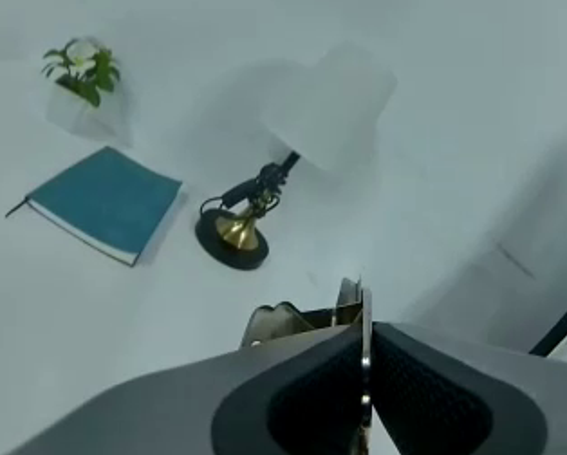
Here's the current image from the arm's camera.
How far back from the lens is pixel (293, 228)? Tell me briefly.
It's about 61.2 cm away.
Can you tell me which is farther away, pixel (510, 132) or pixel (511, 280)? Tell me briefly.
Farther: pixel (511, 280)
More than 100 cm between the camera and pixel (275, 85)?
no
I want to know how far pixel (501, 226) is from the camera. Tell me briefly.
Its depth is about 62.8 cm.
